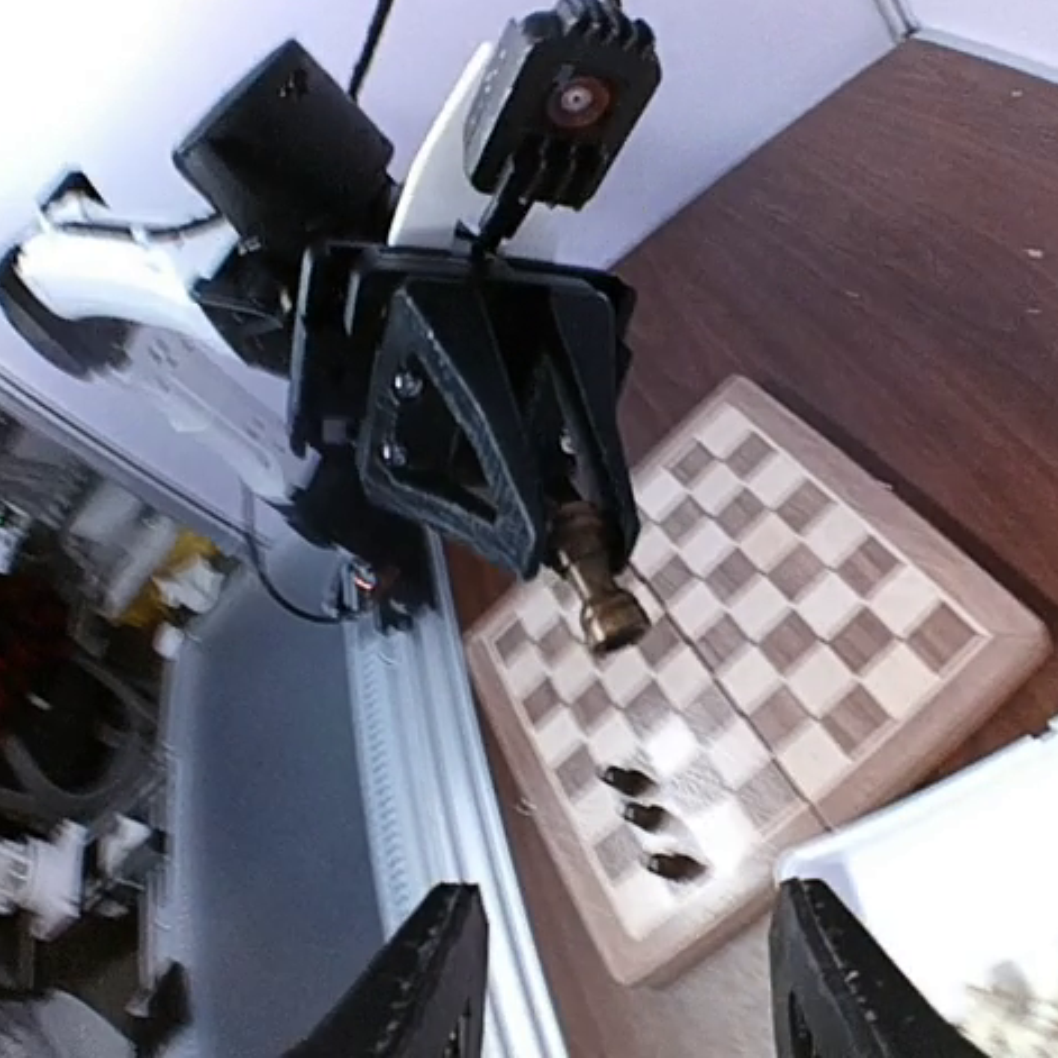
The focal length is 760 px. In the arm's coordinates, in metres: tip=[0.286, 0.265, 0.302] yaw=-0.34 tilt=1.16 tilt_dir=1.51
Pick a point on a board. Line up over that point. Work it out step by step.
Board: pixel (827, 643)
Where the gripper would land: (971, 953)
Error right in the picture ≈ -0.042 m
Error up in the picture ≈ 0.170 m
Picture right, in the arm's axes = (cos(yaw), sin(yaw)) = (cos(-0.34), sin(-0.34)) = (0.943, -0.333)
Picture up, in the arm's axes = (-sin(yaw), cos(yaw)) = (0.333, 0.943)
Move = error right × picture right + error up × picture up = -0.042 × (0.943, -0.333) + 0.170 × (0.333, 0.943) = (0.017, 0.174) m
New position = tip + move = (0.286, 0.265) + (0.017, 0.174) = (0.303, 0.439) m
Length of the move = √(0.017² + 0.174²) = 0.175 m
Lined up before moving (within 0.02 m)? 0.175 ≥ 0.02, so no
